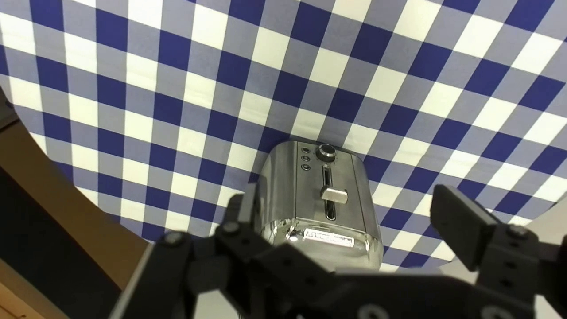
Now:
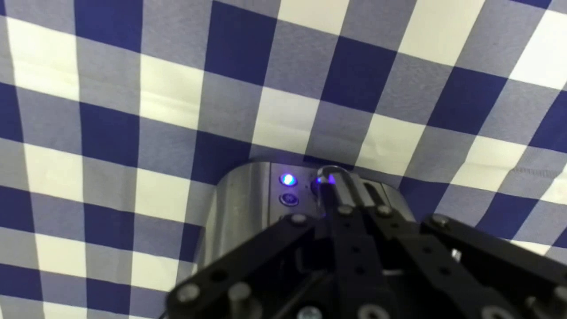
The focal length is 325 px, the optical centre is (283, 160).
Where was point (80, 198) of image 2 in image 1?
[201, 155]
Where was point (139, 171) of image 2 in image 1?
[232, 143]
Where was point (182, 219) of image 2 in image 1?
[250, 170]
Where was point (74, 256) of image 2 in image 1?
[190, 186]
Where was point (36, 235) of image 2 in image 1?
[174, 173]
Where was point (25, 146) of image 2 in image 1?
[179, 128]
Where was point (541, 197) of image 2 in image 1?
[440, 171]
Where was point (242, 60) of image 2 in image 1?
[290, 95]
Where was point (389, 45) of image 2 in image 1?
[360, 92]
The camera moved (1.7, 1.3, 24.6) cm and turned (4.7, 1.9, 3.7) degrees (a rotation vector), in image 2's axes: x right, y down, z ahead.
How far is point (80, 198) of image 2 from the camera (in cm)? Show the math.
In image 1: (201, 155)
Lens distortion: small
Corrected for the turn = (201, 155) rotated by (-4.7, -1.9, -3.7) degrees = (190, 187)
Parallax in x = 190 - 80 = 110 px
Pixels from centre = 190 - 283 = -93 px
Depth = (focal length × move right - pixels from centre × move ahead) / parallax = (325 × 1.7 - (-93) × 24.6) / 110 = (552.5 - (-2287.8)) / 110 = 2840.3 / 110 = 25.8 cm
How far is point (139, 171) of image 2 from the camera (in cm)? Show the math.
In image 1: (232, 143)
Lens distortion: small
Corrected for the turn = (232, 143) rotated by (-4.7, -1.9, -3.7) degrees = (221, 173)
Parallax in x = 221 - 139 = 82 px
Pixels from centre = 221 - 283 = -62 px
Depth = (focal length × move right - pixels from centre × move ahead) / parallax = (325 × 1.7 - (-62) × 24.6) / 82 = (552.5 - (-1525.2)) / 82 = 2077.7 / 82 = 25.3 cm
